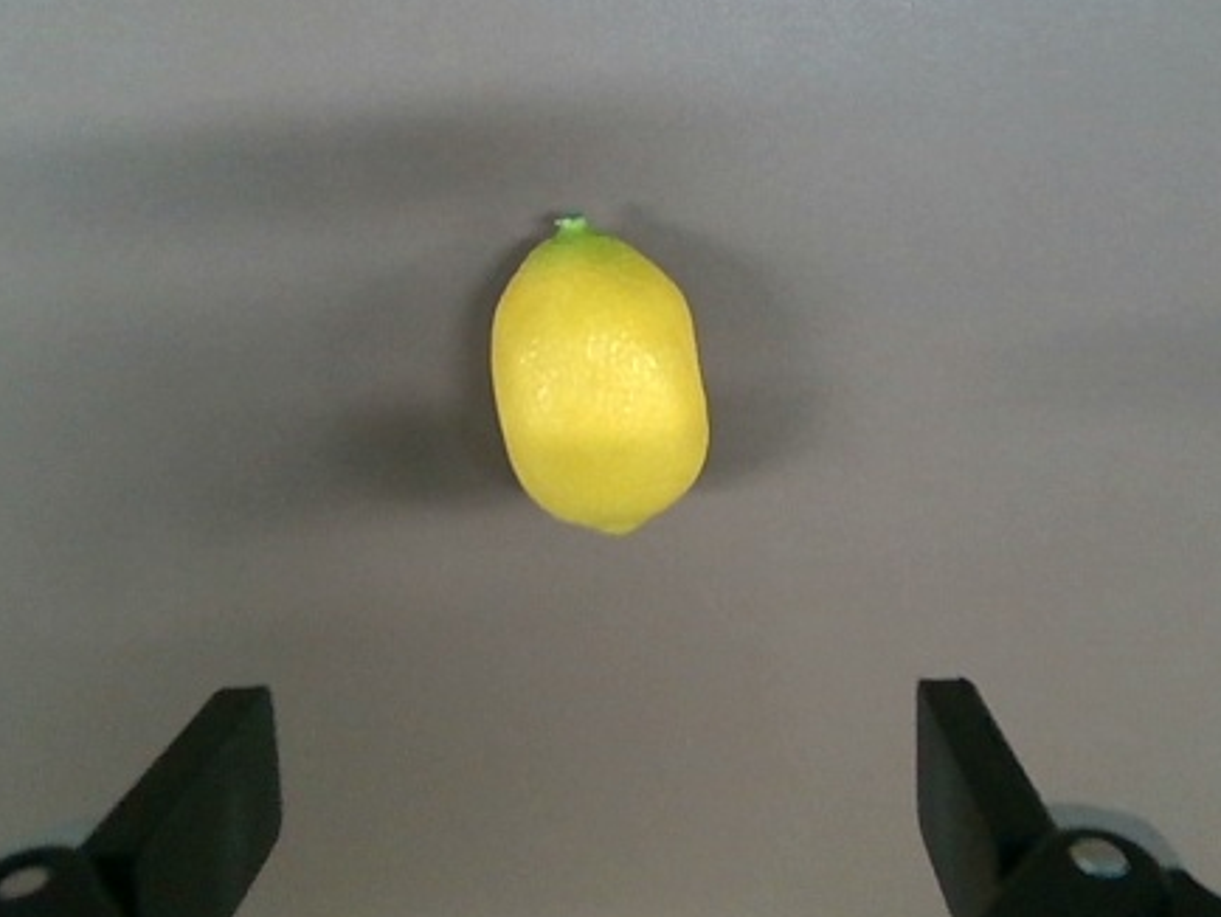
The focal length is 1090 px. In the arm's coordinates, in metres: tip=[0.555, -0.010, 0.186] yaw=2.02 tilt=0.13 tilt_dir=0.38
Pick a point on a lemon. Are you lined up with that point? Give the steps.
Lemon: at (592, 338)
Where the gripper would land: (629, 402)
Gap right in the picture ≈ -0.009 m
Gap up in the picture ≈ 0.018 m
Picture right, in the arm's axes = (cos(yaw), sin(yaw)) = (cos(2.02), sin(2.02)) = (-0.434, 0.901)
Picture up, in the arm's axes = (-sin(yaw), cos(yaw)) = (-0.901, -0.434)
Move = gap right × picture right + gap up × picture up = -0.009 × (-0.434, 0.901) + 0.018 × (-0.901, -0.434) = (-0.012, -0.016) m
Goal = tip + move = (0.555, -0.010) + (-0.012, -0.016) = (0.543, -0.026) m
Length of the move = √((-0.012)² + (-0.016)²) = 0.02000 m
Lined up (within 0.02 m)? 0.02000 ≥ 0.02, so no
